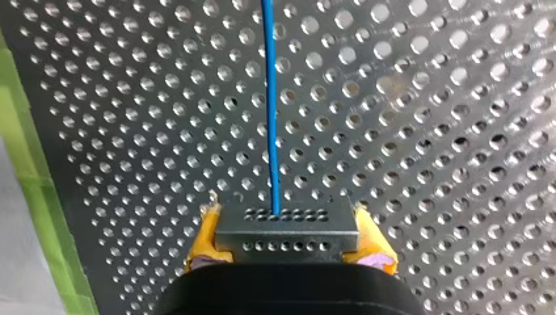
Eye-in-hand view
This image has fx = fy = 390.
How far from the spot at (240,127) is the dark connector near (285,238)? Close to 17.0 cm.
I'd like the distance from the camera to the dark connector near (285,238). 11.1 cm or so.
10 cm — is the spot at (527,133) closer than that to the camera? No.
Would you say the spot at (130,95) is behind the spot at (236,219), depth-wise, from the camera's view? Yes.
Which is the far one, the spot at (155,176) or the spot at (12,213)? The spot at (12,213), by depth.
I'd like to know the distance between the spot at (130,95) and the spot at (384,215). I'd say 19.8 cm.
